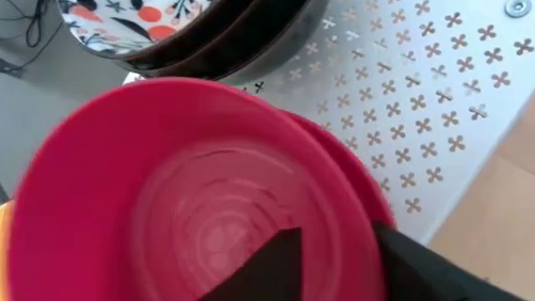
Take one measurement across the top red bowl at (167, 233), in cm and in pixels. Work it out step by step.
Real span ≈ 10.2 cm
Edge pixels: (23, 182), (375, 241)
Span in pixels = sqrt((375 - 23)^2 + (241 - 182)^2) = 357 px
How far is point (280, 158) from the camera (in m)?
0.107
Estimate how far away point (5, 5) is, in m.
2.024
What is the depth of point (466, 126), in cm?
14.3
